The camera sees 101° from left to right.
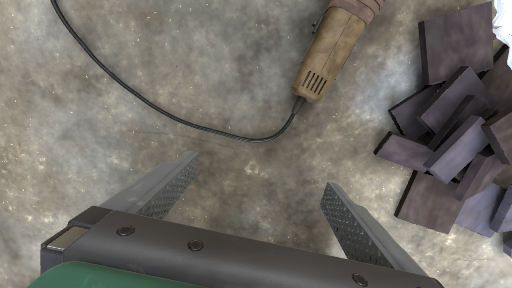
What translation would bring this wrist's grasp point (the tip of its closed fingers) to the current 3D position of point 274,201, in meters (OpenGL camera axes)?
(0.034, -0.087, -0.252)

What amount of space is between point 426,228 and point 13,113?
0.851 metres

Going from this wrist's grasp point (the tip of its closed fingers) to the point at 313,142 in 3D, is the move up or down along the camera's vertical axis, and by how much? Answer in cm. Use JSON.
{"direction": "up", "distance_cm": 3.4}

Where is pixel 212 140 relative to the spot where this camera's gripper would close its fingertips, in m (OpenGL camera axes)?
(-0.088, 0.038, -0.226)

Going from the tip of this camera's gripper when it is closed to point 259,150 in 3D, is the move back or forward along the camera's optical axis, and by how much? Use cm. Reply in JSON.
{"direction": "forward", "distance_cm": 22.8}

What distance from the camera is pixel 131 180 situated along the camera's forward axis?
0.432m

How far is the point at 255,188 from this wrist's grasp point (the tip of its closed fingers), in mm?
254

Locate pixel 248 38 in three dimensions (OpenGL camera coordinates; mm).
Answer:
(-13, 182, -366)

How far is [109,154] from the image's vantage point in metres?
0.420

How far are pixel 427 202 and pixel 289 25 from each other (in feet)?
1.367

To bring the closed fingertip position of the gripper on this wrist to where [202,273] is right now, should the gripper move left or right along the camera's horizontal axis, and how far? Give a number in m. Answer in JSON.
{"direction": "left", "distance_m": 0.018}

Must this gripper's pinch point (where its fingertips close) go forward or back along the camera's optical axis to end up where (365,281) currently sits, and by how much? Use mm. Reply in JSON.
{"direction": "back", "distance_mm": 119}

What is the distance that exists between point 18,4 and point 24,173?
314mm

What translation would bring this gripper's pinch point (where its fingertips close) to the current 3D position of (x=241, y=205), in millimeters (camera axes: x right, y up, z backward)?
(-34, -96, -256)

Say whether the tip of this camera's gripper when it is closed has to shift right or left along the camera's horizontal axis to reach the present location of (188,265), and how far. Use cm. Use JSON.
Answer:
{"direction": "left", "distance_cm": 2.2}

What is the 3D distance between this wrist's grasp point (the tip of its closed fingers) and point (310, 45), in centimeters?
25.0

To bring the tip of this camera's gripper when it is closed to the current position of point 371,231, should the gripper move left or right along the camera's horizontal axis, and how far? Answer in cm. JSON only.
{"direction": "right", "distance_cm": 5.9}

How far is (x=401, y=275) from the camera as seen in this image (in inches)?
2.77

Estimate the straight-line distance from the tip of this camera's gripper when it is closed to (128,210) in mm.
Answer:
111

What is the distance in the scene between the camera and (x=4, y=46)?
37.8cm
